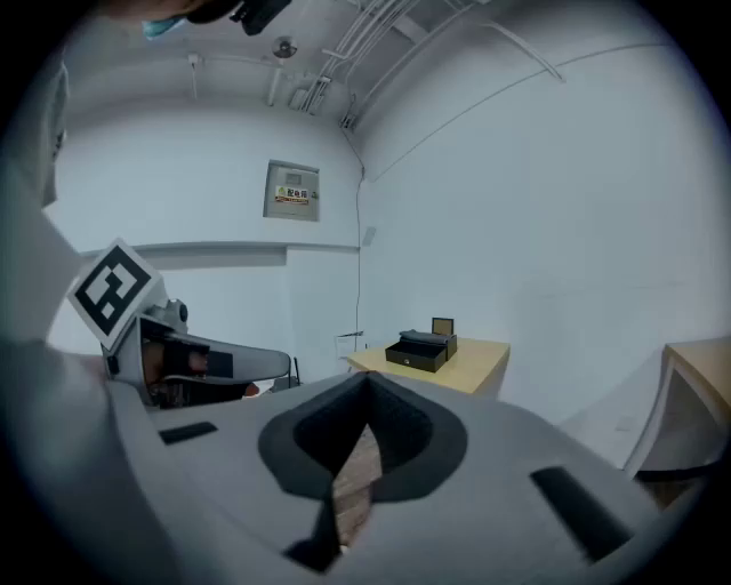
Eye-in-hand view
Figure out whether the surface at (294, 282) or the surface at (491, 254) is nearer the camera.

the surface at (491, 254)

Figure out whether the surface at (271, 266) or the surface at (374, 246) is nearer the camera.

the surface at (271, 266)

Tell me the distance between the surface at (264, 280) and the surface at (491, 254).

1.51 m

Camera distance of the surface at (419, 223)?

1.12 m

Please tell me the depth of the surface at (264, 280) as seen from the camera.

1.23 m

Depth estimate for the surface at (428, 133), please.

0.95 m

